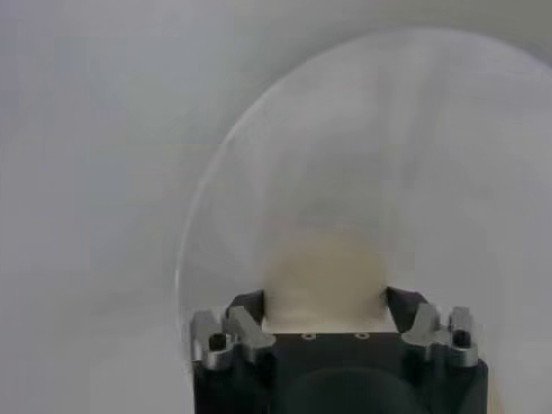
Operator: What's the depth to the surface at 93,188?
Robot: It's roughly 23cm from the lens.
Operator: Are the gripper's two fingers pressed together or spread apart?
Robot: The two fingers are spread apart.
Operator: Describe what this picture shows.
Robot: A blurry view from above shows a black gripper with silver metal parts around a pale cream rounded object, over a large whitish round plate or disc on a light grey surface.
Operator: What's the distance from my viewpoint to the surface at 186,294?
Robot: 22cm from the camera.
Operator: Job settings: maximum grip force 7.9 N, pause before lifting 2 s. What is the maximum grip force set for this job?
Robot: The maximum grip force is 7.9 N.
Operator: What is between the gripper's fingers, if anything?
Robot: A blurry, pale cream-coloured rounded object is between the fingers.
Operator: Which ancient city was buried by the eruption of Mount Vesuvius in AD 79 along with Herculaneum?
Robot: Pompeii
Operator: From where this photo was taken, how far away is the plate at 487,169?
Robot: I'd say 23cm.
